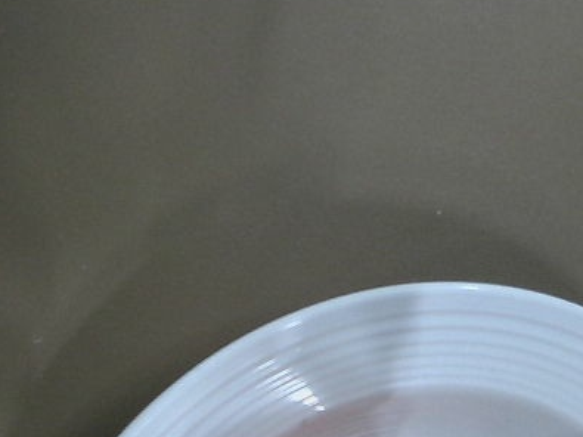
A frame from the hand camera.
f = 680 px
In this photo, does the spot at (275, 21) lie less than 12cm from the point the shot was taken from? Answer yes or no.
No.
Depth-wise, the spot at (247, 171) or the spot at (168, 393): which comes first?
The spot at (168, 393).
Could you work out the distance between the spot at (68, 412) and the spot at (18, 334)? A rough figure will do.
3cm.
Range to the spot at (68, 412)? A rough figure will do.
20cm.
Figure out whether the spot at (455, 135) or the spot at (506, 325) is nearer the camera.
The spot at (506, 325).
